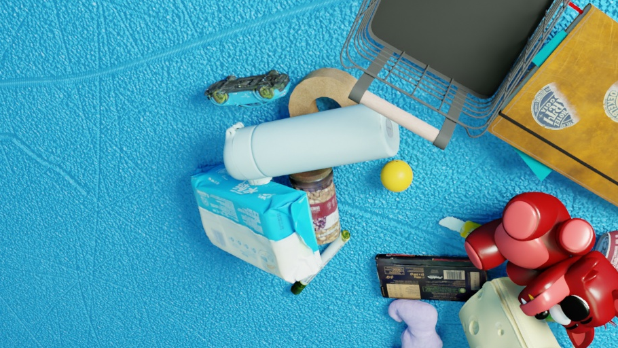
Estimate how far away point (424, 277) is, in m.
0.85
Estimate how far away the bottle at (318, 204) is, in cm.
80.7
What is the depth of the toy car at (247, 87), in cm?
74.8
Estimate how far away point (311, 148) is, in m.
0.69
